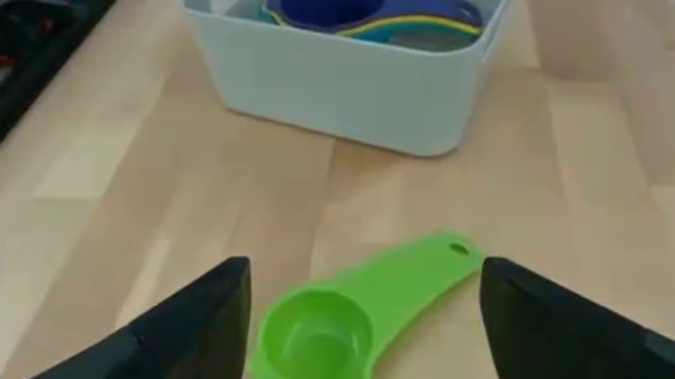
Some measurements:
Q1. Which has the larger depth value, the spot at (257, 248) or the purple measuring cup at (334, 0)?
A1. purple measuring cup at (334, 0)

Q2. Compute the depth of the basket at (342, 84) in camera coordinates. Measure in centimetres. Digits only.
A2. 32.6

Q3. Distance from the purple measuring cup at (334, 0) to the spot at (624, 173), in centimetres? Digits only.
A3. 21.8

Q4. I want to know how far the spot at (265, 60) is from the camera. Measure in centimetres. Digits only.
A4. 33.8

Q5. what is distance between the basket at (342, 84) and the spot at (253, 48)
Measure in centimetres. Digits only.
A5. 6.0

